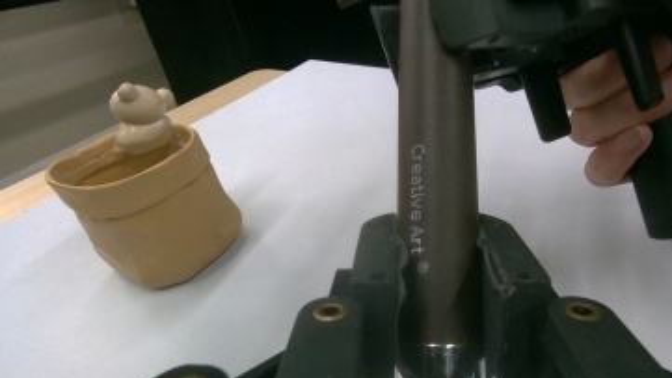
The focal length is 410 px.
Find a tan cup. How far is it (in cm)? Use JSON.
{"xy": [155, 209], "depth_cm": 21.7}
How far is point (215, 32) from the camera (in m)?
1.184
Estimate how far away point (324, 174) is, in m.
0.345
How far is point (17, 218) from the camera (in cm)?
30.8
